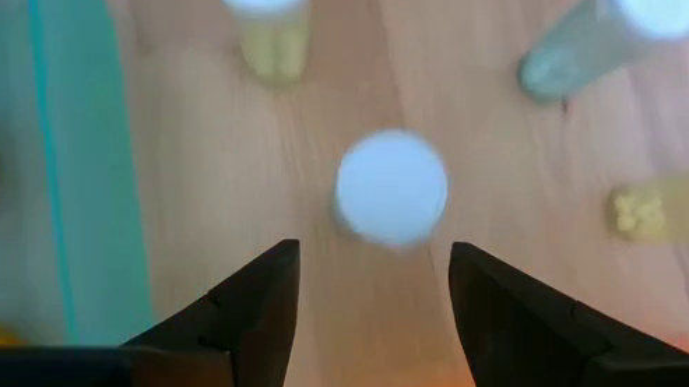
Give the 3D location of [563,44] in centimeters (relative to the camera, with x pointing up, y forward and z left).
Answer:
(4.8, 14.5, -7.0)

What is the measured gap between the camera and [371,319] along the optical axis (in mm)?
160

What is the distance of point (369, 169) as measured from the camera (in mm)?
103

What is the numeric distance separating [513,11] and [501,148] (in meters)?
0.056

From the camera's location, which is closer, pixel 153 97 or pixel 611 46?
pixel 611 46

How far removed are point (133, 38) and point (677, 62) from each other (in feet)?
0.697

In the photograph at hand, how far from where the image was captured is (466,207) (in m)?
0.167

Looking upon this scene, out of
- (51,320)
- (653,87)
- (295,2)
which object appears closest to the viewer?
(295,2)

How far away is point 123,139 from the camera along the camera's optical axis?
160mm

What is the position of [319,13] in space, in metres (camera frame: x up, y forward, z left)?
(0.069, 0.171, 0.010)

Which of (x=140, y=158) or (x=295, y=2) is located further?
(x=140, y=158)

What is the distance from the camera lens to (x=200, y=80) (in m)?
0.164

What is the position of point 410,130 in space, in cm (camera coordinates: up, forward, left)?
(2.3, 16.9, -2.4)

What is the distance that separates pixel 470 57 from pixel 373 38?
3.8cm

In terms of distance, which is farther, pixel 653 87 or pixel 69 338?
pixel 653 87

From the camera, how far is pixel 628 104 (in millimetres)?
177

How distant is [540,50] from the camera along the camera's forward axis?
16.1 cm

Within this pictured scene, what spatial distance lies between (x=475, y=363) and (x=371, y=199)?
4.0 centimetres

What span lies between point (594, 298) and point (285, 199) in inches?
4.68

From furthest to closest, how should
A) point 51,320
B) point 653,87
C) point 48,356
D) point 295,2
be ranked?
point 653,87
point 51,320
point 295,2
point 48,356

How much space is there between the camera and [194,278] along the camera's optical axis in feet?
0.514

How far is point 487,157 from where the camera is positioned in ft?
0.558

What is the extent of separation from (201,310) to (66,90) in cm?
12.9
